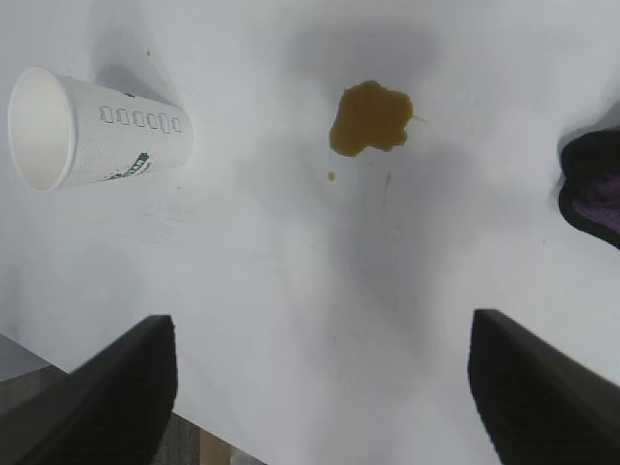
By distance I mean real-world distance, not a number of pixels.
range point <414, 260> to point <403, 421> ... 11.1 centimeters
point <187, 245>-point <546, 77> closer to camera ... Point <546, 77>
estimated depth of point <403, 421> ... 33.7 centimeters
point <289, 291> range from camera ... 37.2 centimeters
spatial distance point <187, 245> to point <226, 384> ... 12.0 centimeters
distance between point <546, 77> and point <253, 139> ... 20.2 centimeters
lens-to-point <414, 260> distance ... 32.0 centimeters
